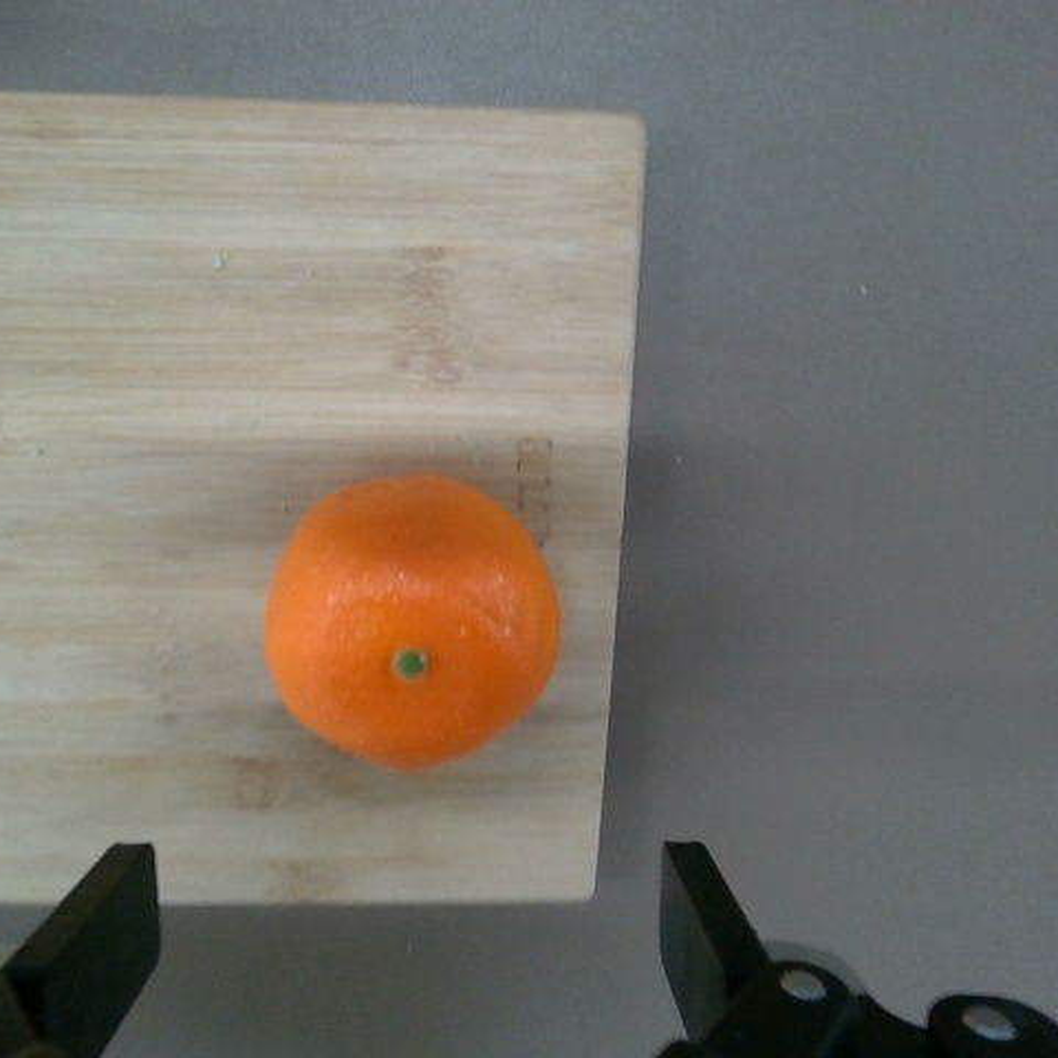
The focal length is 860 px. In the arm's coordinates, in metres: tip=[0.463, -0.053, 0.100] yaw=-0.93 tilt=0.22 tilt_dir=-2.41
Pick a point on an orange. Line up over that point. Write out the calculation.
Orange: at (411, 638)
Where the gripper would land: (418, 748)
Gap right in the picture ~ -0.001 m
Gap up in the picture ~ 0.029 m
Picture right, in the arm's axes = (cos(yaw), sin(yaw)) = (cos(-0.93), sin(-0.93)) = (0.598, -0.802)
Picture up, in the arm's axes = (-sin(yaw), cos(yaw)) = (0.802, 0.598)
Move = gap right * picture right + gap up * picture up = -0.001 * (0.598, -0.802) + 0.029 * (0.802, 0.598) = (0.023, 0.018) m
New position = tip + move = (0.463, -0.053) + (0.023, 0.018) = (0.486, -0.035) m
Length of the move = sqrt(0.023**2 + 0.018**2) = 0.029 m
Lined up before moving (within 0.02 m)? 0.029 >= 0.02, so no
